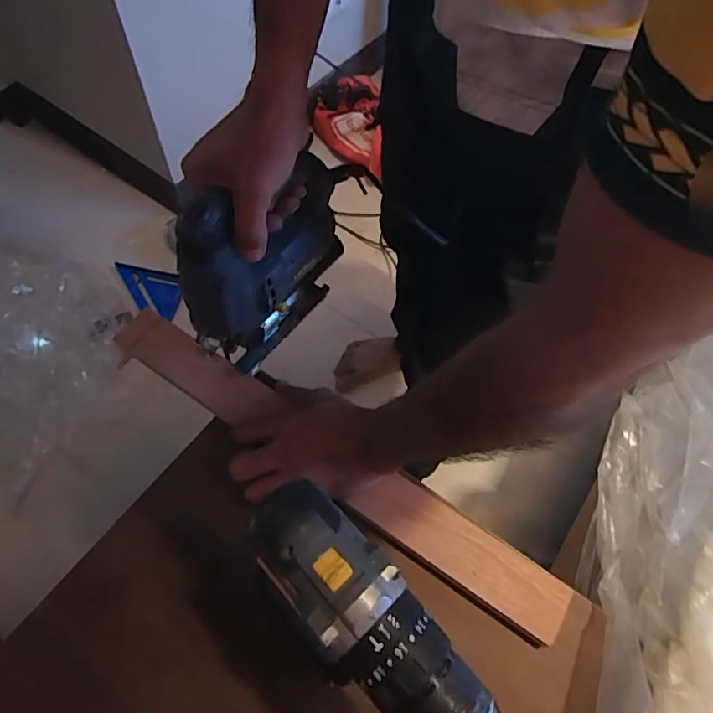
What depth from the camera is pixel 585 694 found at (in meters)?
0.407

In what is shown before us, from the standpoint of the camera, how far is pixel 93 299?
1.147m

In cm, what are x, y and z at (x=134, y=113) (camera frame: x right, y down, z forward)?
(-65.3, -71.4, 148.2)

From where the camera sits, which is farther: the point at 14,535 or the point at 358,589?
the point at 14,535

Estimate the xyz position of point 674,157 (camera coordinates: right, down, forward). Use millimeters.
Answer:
(91, -57, 144)

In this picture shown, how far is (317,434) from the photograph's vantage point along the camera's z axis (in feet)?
1.418

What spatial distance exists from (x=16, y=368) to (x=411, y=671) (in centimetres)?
107.8

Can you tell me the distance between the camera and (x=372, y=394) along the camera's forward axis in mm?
1090

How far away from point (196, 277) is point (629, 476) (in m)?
0.456

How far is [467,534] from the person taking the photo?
0.455m

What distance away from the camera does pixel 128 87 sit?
146.0cm

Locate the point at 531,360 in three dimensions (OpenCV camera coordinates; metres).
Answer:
(0.082, 0.002, 0.236)

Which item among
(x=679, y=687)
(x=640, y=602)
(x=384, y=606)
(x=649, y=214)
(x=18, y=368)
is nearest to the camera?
(x=649, y=214)

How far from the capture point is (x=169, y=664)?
0.409 m

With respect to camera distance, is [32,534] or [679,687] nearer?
[679,687]

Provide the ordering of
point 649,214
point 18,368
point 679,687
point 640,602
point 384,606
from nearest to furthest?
point 649,214 < point 384,606 < point 679,687 < point 640,602 < point 18,368

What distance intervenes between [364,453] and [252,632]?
0.594ft

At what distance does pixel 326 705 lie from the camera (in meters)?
0.407

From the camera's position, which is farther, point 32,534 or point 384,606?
point 32,534

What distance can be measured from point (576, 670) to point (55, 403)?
101.4cm

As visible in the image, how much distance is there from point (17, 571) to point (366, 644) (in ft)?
2.922

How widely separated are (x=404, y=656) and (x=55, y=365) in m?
1.054

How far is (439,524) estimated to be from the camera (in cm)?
45.5
